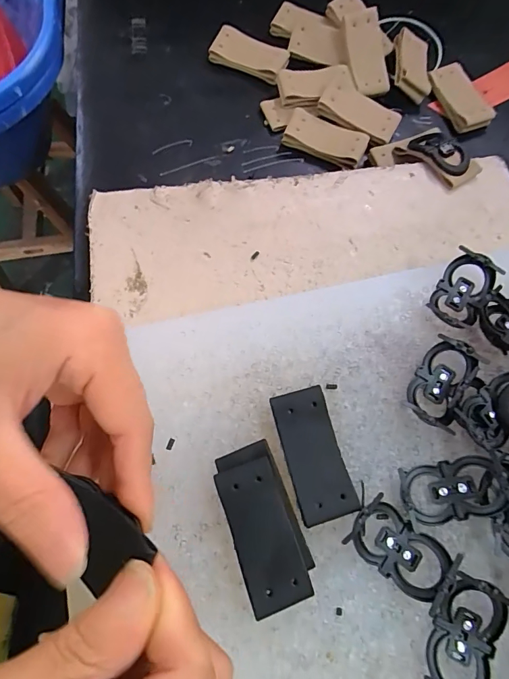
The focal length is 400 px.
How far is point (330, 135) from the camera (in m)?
0.307
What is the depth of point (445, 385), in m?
0.202
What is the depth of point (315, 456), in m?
0.186
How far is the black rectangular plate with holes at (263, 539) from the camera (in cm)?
17.6
